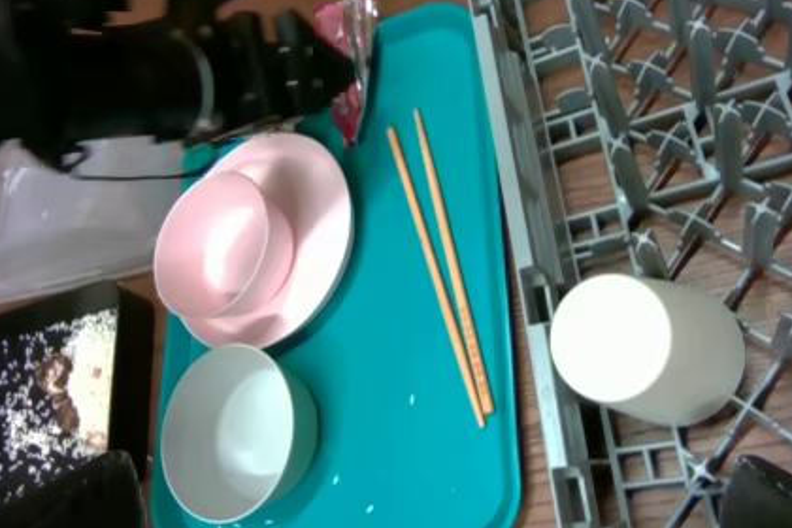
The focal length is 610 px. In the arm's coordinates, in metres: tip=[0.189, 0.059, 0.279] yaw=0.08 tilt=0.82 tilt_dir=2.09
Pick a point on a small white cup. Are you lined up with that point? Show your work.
Small white cup: at (645, 334)
Where the gripper would land if lowered vertically: (638, 462)
Offset right in the image ≈ 0.019 m
Offset up in the image ≈ 0.053 m
Image right, in the arm's axes = (cos(yaw), sin(yaw)) = (cos(0.08), sin(0.08)) = (0.997, 0.080)
Image up, in the arm's axes = (-sin(yaw), cos(yaw)) = (-0.080, 0.997)
Move = offset right × image right + offset up × image up = 0.019 × (0.997, 0.080) + 0.053 × (-0.080, 0.997) = (0.015, 0.054) m
Target = tip + move = (0.189, 0.059) + (0.015, 0.054) = (0.204, 0.113) m
Length of the move = √(0.015² + 0.054²) = 0.056 m
Lined up (within 0.02 m)? 0.056 ≥ 0.02, so no
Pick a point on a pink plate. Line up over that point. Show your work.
Pink plate: at (285, 161)
Where the gripper would land if lowered vertically: (638, 462)
Offset right in the image ≈ -0.257 m
Offset up in the image ≈ 0.232 m
Image right, in the arm's axes = (cos(yaw), sin(yaw)) = (cos(0.08), sin(0.08)) = (0.997, 0.080)
Image up, in the arm's axes = (-sin(yaw), cos(yaw)) = (-0.080, 0.997)
Move = offset right × image right + offset up × image up = -0.257 × (0.997, 0.080) + 0.232 × (-0.080, 0.997) = (-0.275, 0.211) m
Target = tip + move = (0.189, 0.059) + (-0.275, 0.211) = (-0.086, 0.270) m
Length of the move = √((-0.275)² + 0.211²) = 0.347 m
Lined up before moving (within 0.02 m)? 0.347 ≥ 0.02, so no
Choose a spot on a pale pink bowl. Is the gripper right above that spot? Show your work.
Pale pink bowl: at (227, 244)
Where the gripper would land if lowered vertically: (638, 462)
Offset right in the image ≈ -0.308 m
Offset up in the image ≈ 0.166 m
Image right, in the arm's axes = (cos(yaw), sin(yaw)) = (cos(0.08), sin(0.08)) = (0.997, 0.080)
Image up, in the arm's axes = (-sin(yaw), cos(yaw)) = (-0.080, 0.997)
Move = offset right × image right + offset up × image up = -0.308 × (0.997, 0.080) + 0.166 × (-0.080, 0.997) = (-0.320, 0.141) m
Target = tip + move = (0.189, 0.059) + (-0.320, 0.141) = (-0.131, 0.200) m
Length of the move = √((-0.320)² + 0.141²) = 0.350 m
Lined up (within 0.02 m)? 0.350 ≥ 0.02, so no
